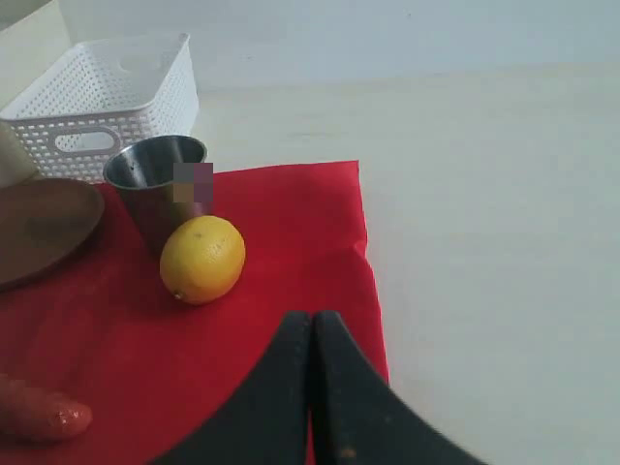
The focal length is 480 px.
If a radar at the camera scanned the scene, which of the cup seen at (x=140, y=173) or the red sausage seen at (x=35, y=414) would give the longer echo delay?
The cup.
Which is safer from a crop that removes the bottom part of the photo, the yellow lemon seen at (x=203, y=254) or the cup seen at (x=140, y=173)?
The cup.
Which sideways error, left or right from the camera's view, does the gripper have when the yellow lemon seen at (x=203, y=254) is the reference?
Right.
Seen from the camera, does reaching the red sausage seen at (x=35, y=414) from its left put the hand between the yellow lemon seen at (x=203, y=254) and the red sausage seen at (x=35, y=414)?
No.
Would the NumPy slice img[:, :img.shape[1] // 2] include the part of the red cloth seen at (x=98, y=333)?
Yes.
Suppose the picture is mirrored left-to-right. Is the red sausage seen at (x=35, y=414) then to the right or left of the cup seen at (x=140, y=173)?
Right.
